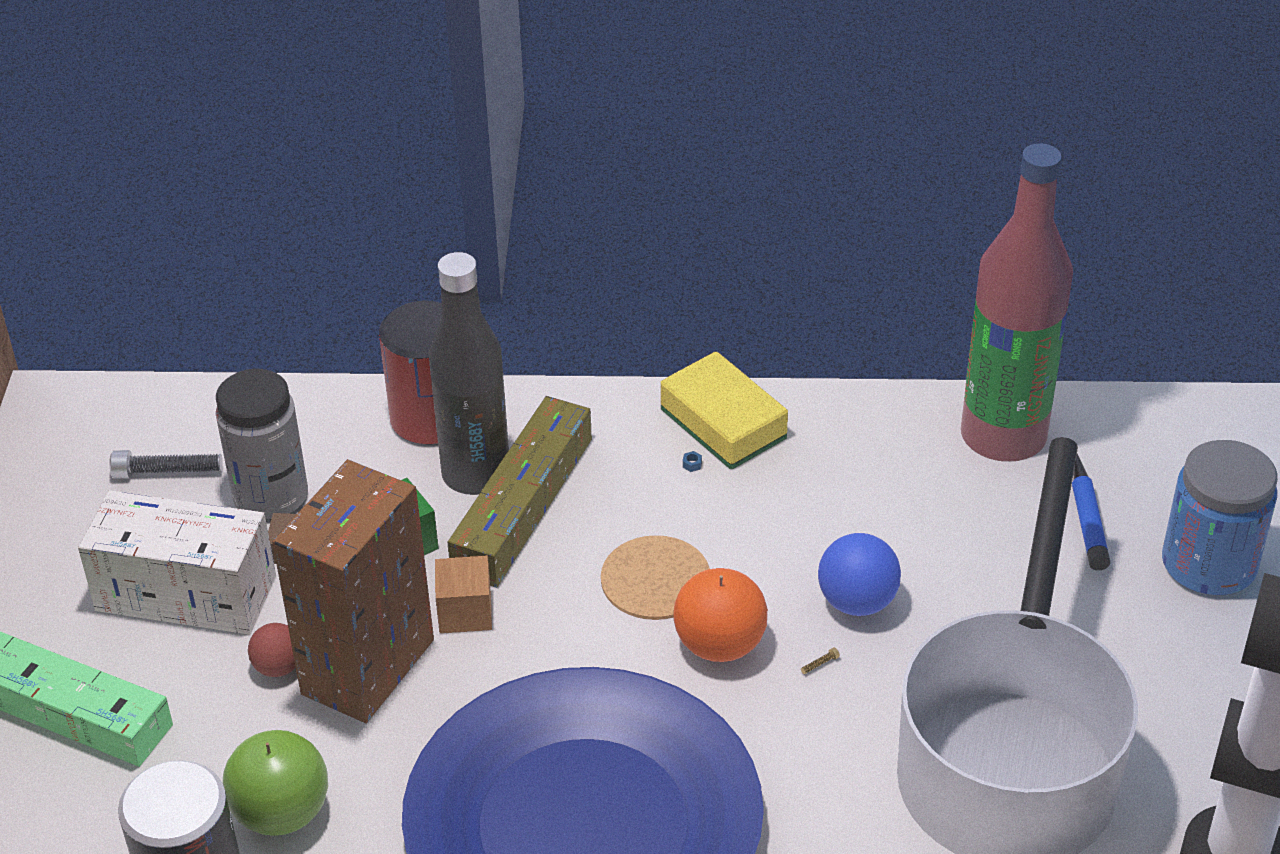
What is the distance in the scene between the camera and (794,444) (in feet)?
6.382

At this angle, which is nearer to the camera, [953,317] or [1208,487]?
[1208,487]

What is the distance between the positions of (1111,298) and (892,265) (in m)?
0.337

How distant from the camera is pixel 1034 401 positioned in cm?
188.0

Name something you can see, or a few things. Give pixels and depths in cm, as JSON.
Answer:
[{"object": "coaster", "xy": [649, 575], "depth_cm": 183.0}, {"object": "bottle", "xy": [466, 382], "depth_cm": 181.6}]

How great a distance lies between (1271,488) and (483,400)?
63.5 centimetres

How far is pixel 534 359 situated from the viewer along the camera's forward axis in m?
3.302

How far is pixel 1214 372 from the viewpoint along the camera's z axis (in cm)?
326.1

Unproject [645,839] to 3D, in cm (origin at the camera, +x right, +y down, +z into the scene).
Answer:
(0.4, 30.4, 163.9)

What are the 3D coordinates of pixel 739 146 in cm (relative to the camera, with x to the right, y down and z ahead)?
(16.5, -46.4, 367.7)

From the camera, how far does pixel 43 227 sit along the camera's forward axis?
3547 millimetres

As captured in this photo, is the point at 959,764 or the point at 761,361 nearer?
the point at 959,764

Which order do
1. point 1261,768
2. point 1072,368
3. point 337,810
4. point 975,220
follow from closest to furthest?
point 1261,768, point 337,810, point 1072,368, point 975,220

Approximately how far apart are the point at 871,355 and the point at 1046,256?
151.1 cm

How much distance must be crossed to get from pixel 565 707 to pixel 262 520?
0.956 ft

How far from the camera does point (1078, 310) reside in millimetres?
3365

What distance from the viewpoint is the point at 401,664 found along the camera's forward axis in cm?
174.7

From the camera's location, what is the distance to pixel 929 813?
162.6cm
